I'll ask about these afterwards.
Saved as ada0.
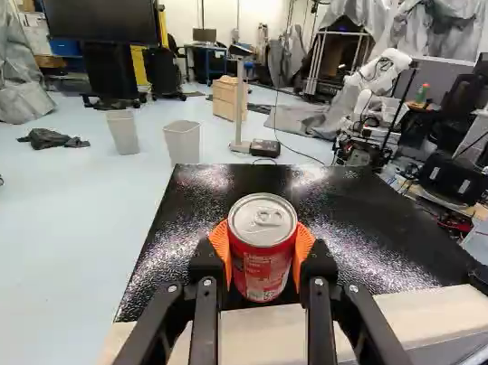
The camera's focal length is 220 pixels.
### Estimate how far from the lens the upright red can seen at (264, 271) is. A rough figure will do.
Approximately 0.18m.

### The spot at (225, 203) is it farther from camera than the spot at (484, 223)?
No

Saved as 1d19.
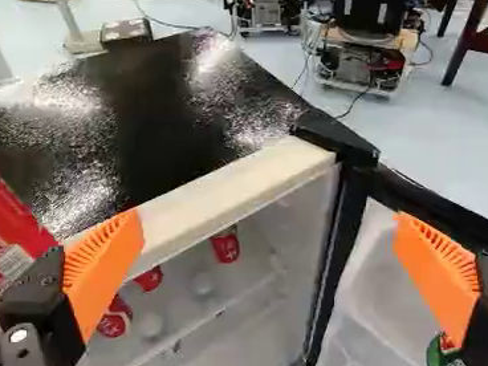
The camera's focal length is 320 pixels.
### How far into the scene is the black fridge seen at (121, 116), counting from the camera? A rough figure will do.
0.41m.

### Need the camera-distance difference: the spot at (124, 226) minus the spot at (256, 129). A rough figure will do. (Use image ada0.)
About -1.94m.

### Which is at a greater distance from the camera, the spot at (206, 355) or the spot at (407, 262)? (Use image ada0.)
the spot at (407, 262)

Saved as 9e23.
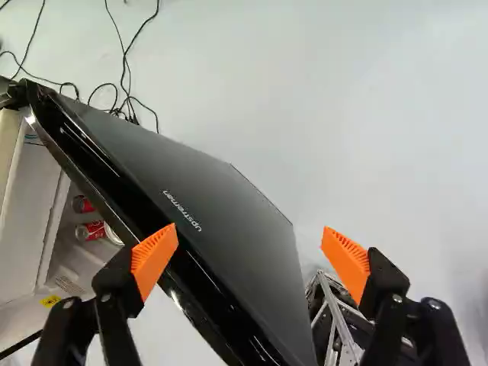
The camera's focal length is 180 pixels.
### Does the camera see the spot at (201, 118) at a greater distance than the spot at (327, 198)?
Yes

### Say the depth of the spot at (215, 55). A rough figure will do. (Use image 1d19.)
Roughly 0.49m from the viewpoint.

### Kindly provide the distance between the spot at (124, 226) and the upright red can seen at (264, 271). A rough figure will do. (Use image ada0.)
Around 1.50m.

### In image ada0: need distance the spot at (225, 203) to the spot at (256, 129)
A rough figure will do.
That's roughly 3.12m.

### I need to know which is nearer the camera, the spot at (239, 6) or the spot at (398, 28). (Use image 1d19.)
The spot at (398, 28) is the nearer one.

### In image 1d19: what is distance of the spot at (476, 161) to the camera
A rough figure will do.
Roughly 1.35m.

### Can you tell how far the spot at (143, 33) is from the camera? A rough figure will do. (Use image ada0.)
The depth is 3.23m.

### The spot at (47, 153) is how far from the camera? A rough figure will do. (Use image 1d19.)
0.38m, roughly.

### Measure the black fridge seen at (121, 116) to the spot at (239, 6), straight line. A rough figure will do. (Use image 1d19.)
It comes to 2.15m.

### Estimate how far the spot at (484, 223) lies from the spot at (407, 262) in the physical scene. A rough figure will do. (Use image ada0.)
Looks like 2.25m.

